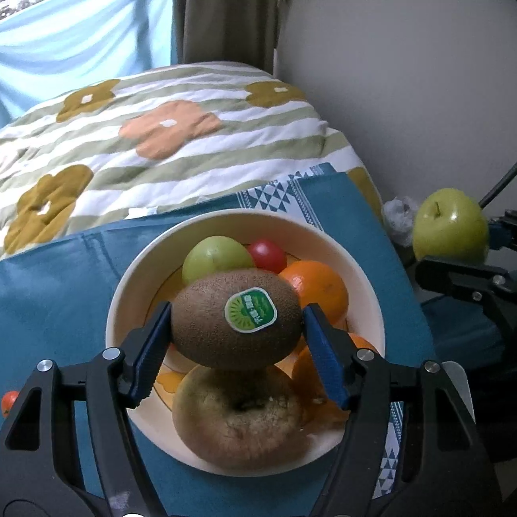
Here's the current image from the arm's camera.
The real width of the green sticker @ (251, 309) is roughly 20 mm.
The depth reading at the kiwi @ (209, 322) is 88 mm.
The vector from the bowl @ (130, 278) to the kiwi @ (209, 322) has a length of 98 mm.
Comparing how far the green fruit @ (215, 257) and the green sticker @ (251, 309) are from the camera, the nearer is the green sticker.
